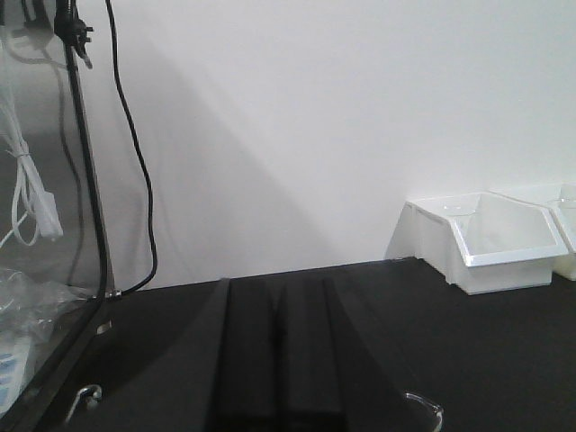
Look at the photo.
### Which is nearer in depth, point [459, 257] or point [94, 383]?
Point [94, 383] is closer.

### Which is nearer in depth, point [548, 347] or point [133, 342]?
Point [548, 347] is closer.

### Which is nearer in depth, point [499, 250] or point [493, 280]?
Point [493, 280] is closer.

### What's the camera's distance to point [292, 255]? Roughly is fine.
Approximately 854 mm.

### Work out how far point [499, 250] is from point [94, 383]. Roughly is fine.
Straight line: 655 mm.

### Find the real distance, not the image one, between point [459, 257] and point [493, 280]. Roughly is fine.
Roughly 57 mm.

